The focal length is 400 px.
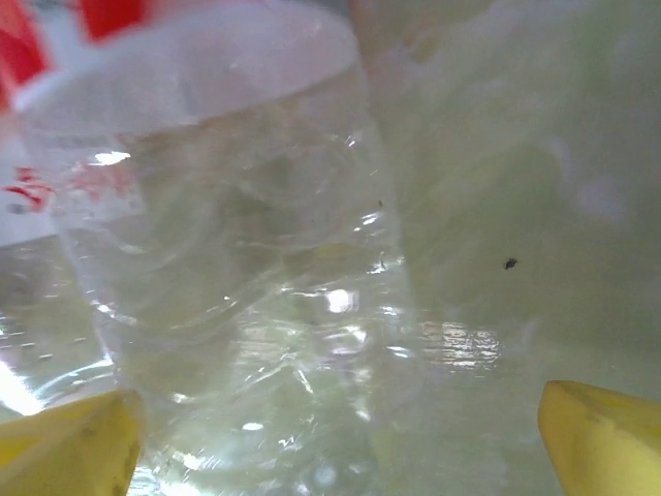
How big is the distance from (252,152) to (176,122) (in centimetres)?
2.7

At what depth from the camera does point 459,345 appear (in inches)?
4.62

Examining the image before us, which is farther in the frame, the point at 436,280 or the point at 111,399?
the point at 436,280

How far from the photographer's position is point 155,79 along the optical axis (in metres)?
0.122

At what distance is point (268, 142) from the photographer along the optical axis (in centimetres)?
11.7

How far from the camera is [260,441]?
148 mm

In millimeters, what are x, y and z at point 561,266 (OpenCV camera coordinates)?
(59, 5, 104)

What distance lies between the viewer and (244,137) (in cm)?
11.9

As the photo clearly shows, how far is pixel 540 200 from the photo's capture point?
0.333ft

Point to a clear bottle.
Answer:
[237,289]

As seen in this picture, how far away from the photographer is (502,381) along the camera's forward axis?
117 mm

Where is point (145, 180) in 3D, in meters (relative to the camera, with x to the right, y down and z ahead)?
(-0.062, -0.023, 0.133)

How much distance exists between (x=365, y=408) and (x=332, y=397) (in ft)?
0.038

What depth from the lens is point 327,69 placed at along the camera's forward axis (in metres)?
0.107

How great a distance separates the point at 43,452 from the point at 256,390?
3.18 inches

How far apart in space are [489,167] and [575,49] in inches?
1.25

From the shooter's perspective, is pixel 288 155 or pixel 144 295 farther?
pixel 144 295

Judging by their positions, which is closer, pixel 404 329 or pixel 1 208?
pixel 1 208
